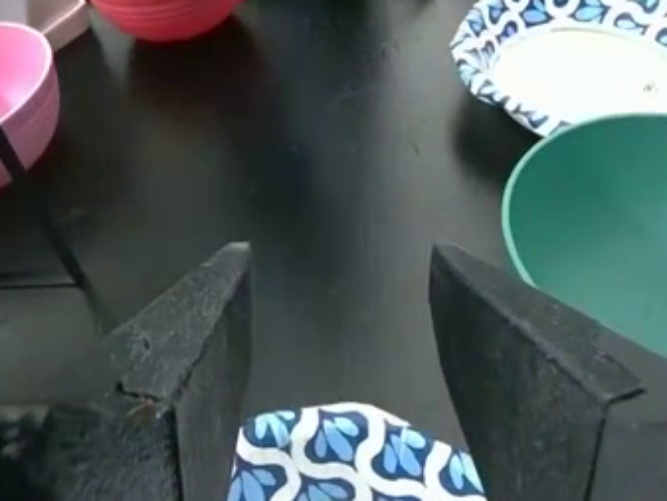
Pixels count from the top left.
Input: Scanning sideways across the image, starting from which edge, right or left, would the red bowl seen at (x=157, y=10) turn up sooner?
[A] right [B] left
Output: [B] left
Input: If you swept your gaze across the photo from one side edge to the other, which edge, right or left, should you start from to reach the top patterned bowl seen at (x=588, y=44) as early as possible?
[A] right [B] left
Output: [A] right
Input: Would a small pan to the left move the red bowl seen at (x=157, y=10) closer to the edge of the picture?
[A] no [B] yes
Output: [A] no
